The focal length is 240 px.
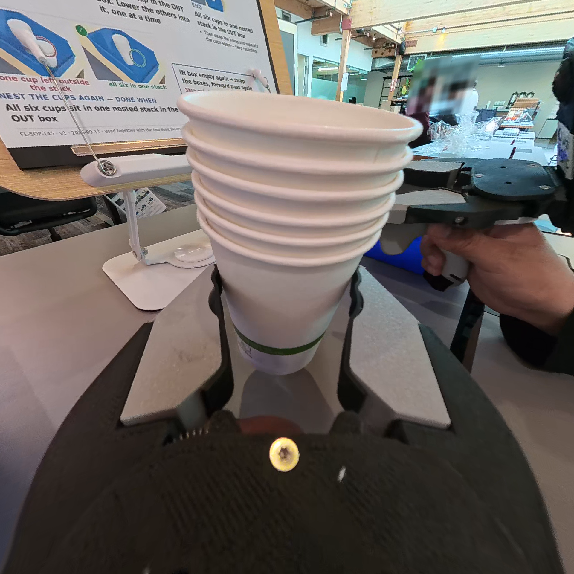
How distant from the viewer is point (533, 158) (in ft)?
4.886

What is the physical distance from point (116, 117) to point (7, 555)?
296 mm

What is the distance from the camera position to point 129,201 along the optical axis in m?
0.259

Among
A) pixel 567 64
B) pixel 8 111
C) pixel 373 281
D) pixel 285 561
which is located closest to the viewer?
pixel 285 561

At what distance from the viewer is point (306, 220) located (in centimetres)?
7.7

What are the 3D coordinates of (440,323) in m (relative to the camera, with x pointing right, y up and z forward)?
(0.173, -0.041, 0.271)

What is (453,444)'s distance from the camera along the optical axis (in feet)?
0.180

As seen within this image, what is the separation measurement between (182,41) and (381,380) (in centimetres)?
33.8

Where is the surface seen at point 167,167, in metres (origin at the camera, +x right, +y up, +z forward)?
(-0.108, 0.108, 0.217)

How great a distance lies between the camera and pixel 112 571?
3.7 centimetres

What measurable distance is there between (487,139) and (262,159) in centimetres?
289.2

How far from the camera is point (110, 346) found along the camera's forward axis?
237mm

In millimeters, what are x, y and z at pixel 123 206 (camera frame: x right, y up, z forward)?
(-1364, 674, 2007)

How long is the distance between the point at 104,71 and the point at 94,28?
29 millimetres

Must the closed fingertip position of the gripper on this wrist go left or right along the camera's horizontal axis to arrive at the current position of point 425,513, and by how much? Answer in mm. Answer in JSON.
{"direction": "right", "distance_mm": 25}

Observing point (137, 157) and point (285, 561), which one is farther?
point (137, 157)

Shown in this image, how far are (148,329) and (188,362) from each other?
0.024m

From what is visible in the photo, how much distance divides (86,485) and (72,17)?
30.5cm

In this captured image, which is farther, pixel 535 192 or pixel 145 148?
pixel 145 148

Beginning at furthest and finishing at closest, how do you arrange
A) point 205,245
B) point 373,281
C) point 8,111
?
point 205,245, point 8,111, point 373,281

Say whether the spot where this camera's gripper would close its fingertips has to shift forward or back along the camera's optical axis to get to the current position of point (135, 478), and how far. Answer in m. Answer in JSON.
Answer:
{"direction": "back", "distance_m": 0.106}

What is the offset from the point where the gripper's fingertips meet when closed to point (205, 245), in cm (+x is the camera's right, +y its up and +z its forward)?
(-13.2, 5.3, 23.9)

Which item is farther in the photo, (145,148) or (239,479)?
(145,148)

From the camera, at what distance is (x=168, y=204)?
2918 mm

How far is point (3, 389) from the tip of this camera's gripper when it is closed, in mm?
259

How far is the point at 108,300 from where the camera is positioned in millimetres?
294

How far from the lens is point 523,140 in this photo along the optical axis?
2.397 metres
